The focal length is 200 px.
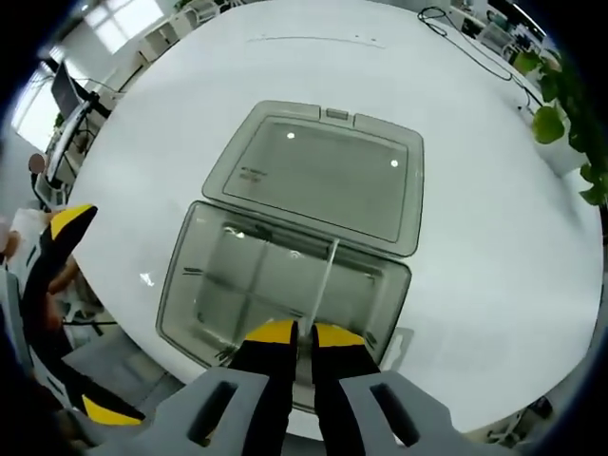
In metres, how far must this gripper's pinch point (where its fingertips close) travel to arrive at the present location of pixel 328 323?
0.030

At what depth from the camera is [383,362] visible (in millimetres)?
98

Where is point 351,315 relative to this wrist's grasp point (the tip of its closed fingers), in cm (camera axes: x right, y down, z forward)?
(3.4, 0.6, 2.3)

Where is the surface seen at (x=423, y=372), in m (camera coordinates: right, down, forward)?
(0.110, 0.131, 0.128)

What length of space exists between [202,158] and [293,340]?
0.211 metres

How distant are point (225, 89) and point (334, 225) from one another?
269 millimetres

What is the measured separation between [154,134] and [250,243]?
10.56 inches

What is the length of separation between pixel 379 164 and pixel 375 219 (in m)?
0.049

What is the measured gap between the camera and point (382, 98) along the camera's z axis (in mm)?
195

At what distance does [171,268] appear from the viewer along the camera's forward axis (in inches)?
4.98

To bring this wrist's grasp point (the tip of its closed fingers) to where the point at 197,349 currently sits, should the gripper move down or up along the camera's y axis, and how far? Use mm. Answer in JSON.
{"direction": "down", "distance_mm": 30}

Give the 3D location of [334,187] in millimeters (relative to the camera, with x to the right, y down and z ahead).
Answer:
(23, -34, 148)

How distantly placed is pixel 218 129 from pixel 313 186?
0.156 m

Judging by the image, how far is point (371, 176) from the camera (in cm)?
14.8

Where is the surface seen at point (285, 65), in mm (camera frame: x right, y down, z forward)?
(-30, -257, 229)

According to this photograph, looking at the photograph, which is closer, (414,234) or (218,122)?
(414,234)

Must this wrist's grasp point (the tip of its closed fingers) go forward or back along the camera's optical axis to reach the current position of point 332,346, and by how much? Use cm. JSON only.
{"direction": "back", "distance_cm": 4.2}

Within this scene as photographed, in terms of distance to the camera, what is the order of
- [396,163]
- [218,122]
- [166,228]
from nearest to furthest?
[396,163] < [166,228] < [218,122]

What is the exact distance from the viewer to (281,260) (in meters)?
0.165

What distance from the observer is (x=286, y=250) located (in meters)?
0.166

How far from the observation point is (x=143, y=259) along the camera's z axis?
0.182m

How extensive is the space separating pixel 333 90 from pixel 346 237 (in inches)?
7.72

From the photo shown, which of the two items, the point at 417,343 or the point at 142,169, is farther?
the point at 142,169

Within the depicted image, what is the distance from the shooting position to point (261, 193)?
15.0 centimetres

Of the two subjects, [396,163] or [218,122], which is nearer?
[396,163]

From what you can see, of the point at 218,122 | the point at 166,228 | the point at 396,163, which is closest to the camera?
the point at 396,163

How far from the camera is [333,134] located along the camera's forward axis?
0.162 m
